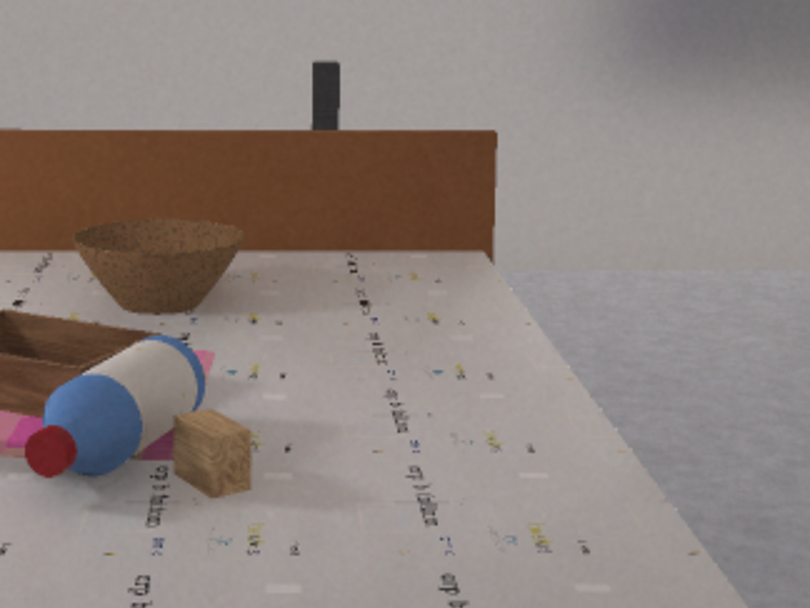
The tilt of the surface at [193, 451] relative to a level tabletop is 90 degrees.
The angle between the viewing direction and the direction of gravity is 76 degrees.
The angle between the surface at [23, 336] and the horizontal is 90 degrees.
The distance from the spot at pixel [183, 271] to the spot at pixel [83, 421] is 16in.
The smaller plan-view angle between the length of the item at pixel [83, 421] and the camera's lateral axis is 74 degrees.
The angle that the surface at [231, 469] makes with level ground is 90 degrees.
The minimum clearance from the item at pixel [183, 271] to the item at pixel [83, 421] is 10in.
